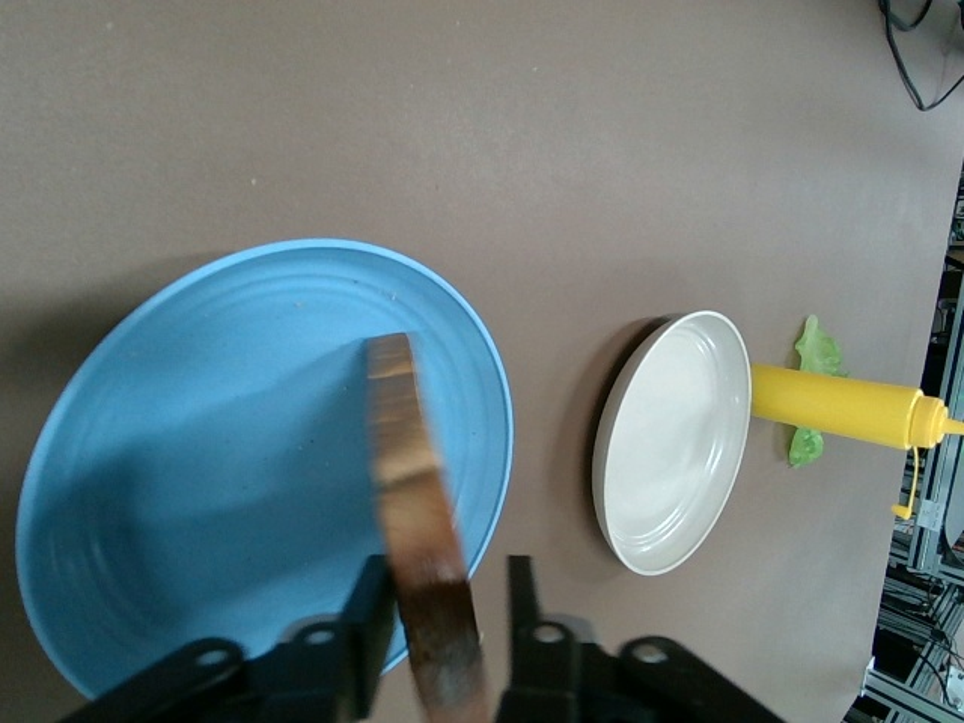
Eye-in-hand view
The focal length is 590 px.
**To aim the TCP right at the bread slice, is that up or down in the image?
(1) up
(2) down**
1

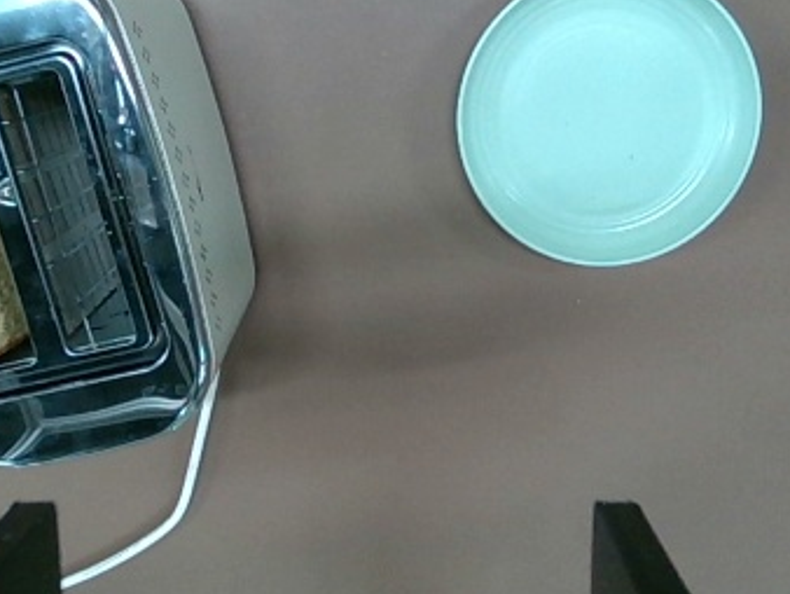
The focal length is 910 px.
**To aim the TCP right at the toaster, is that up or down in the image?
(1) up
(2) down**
1

